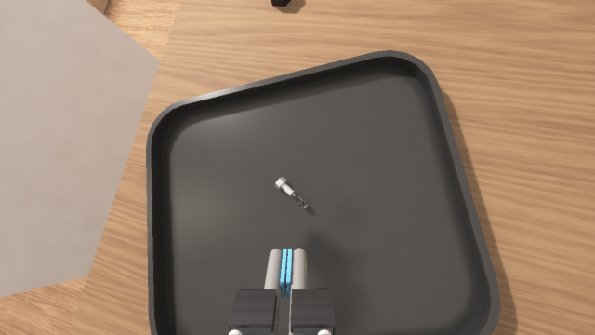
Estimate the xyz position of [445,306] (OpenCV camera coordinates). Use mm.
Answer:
(110, 104, 181)

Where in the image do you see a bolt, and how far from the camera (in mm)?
[290,192], 212 mm

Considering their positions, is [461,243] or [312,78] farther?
[312,78]

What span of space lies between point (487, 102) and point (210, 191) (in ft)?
0.84

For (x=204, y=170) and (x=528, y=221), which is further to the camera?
(x=204, y=170)

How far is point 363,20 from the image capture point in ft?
0.79

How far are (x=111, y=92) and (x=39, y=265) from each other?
1.243 feet

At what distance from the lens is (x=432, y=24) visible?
0.739ft

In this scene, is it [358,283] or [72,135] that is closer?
[358,283]

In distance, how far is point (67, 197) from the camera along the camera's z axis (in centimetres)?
50.4

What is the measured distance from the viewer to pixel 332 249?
204mm

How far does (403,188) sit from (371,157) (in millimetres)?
36

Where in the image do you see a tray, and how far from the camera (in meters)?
(354, 187), 0.209 meters

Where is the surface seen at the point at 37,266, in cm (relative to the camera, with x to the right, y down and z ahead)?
(-51.0, 19.4, 47.7)

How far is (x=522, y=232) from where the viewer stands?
18.3 cm

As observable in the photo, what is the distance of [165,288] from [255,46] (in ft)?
0.84

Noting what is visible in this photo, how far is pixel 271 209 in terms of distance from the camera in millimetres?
220

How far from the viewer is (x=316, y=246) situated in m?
0.21

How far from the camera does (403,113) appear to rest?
0.698 ft
